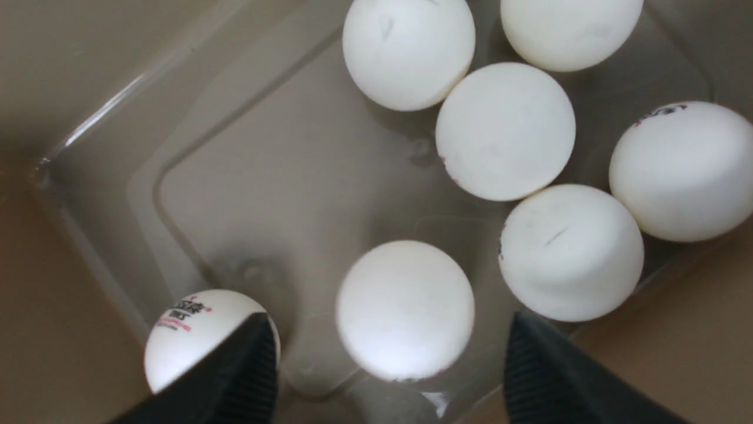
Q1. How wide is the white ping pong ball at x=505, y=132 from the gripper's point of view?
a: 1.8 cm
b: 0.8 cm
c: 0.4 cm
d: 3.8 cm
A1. d: 3.8 cm

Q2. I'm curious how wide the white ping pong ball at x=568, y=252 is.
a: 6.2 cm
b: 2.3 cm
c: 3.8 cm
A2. c: 3.8 cm

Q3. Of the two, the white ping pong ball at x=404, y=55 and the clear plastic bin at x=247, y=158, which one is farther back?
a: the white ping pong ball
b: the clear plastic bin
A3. b: the clear plastic bin

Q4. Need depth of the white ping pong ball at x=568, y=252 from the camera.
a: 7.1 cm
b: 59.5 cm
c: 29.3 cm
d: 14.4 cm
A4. d: 14.4 cm

